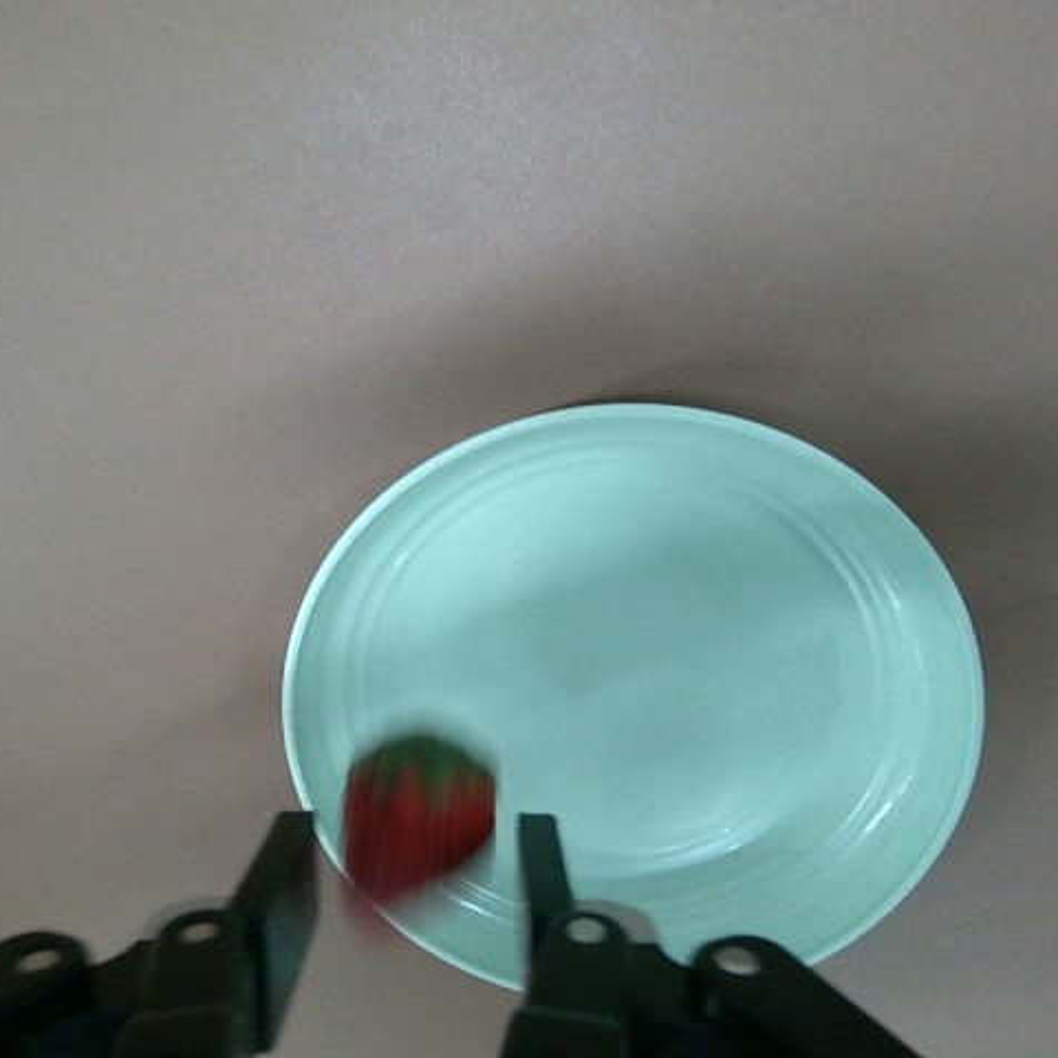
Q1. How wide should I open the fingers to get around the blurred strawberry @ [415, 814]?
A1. around 0.047 m

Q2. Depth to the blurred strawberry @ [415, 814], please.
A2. around 0.230 m

